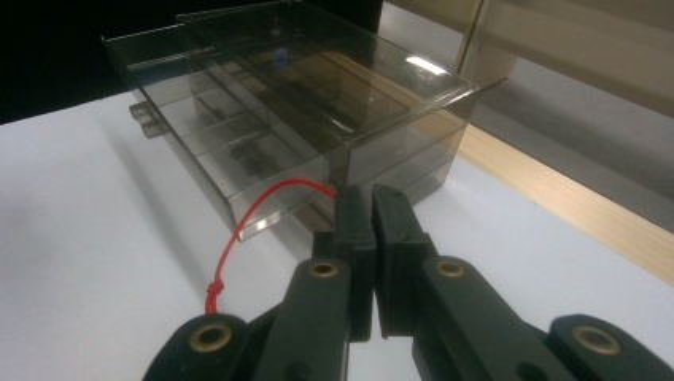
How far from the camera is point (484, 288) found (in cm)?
6.5

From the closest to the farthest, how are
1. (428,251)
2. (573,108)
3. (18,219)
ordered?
(428,251), (18,219), (573,108)

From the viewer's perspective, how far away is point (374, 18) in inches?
54.68

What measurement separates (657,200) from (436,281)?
1.725 m

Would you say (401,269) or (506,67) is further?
(506,67)

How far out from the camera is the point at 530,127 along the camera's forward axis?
5.226 feet

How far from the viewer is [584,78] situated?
125.5 centimetres

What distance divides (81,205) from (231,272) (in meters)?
0.145

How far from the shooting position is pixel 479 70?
1.652 meters

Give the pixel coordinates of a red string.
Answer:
(253, 207)

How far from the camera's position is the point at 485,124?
159.4 centimetres

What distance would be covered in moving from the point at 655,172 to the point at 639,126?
0.373 m

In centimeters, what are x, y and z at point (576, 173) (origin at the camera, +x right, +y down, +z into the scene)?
(97.3, -7.2, 138.4)

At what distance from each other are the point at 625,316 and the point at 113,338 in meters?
0.342

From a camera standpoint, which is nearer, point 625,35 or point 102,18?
point 102,18

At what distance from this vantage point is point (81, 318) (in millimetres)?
216

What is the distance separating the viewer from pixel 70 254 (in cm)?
24.8

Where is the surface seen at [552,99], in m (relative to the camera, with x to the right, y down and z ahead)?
(1.136, -0.484, 1.794)
